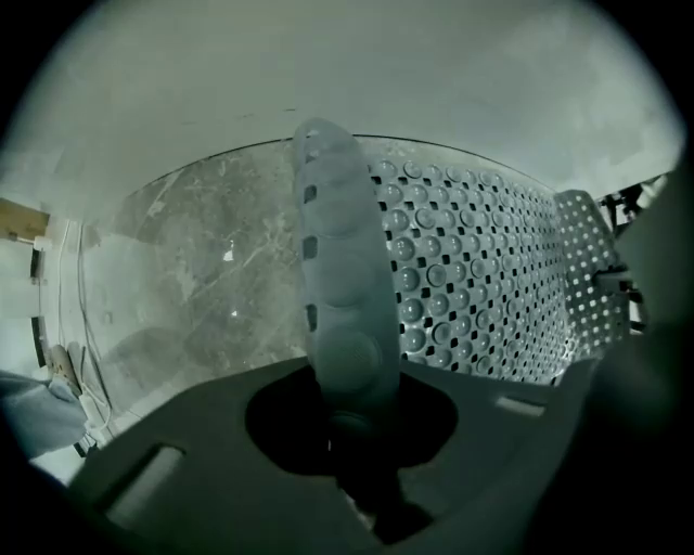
the spot at pixel (458, 141) distance to camera (millimetres)	148
depth reading for the spot at pixel (227, 210) (millimetres)	132
the spot at pixel (291, 324) distance to camera (millimetres)	129
farther target (the spot at pixel (255, 360), the spot at pixel (411, 184))	spot at pixel (411, 184)
farther from lens, the spot at pixel (294, 232) or the spot at pixel (429, 151)	spot at pixel (429, 151)
measured distance the spot at pixel (458, 141) to the spot at pixel (294, 232) (millimetres)	227
